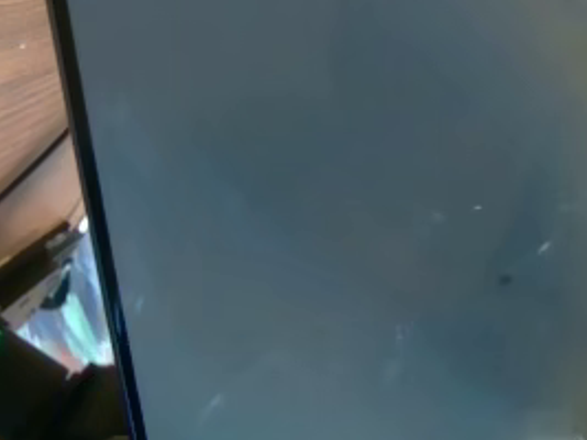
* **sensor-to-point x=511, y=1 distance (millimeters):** 64
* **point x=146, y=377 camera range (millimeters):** 86
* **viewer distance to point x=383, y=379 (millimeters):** 80
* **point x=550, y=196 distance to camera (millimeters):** 70
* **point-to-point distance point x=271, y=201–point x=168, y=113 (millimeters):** 13
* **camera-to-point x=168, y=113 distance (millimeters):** 75
